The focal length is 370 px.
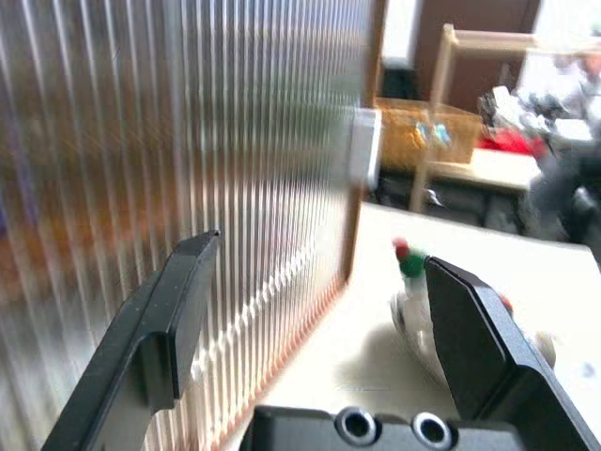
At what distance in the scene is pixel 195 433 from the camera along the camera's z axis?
203mm

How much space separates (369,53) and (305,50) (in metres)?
0.11

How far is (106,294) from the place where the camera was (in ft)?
0.43

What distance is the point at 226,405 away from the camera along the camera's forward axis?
228mm

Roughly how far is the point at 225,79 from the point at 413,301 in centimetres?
22.5

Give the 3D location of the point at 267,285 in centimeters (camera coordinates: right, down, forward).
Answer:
(-2.2, 3.8, 24.0)

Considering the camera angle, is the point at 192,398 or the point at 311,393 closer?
the point at 192,398

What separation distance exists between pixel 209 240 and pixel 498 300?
2.91 inches

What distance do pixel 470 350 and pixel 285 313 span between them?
0.21 metres

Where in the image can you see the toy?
(409, 283)

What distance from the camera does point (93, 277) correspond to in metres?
0.12

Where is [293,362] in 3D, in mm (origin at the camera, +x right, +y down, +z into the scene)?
(-6, 119, 324)

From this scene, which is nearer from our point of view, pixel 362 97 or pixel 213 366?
pixel 213 366

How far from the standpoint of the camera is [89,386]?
0.06m

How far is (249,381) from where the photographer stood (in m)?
0.25

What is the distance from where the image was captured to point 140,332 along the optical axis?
2.69 inches

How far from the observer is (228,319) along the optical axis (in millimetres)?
207
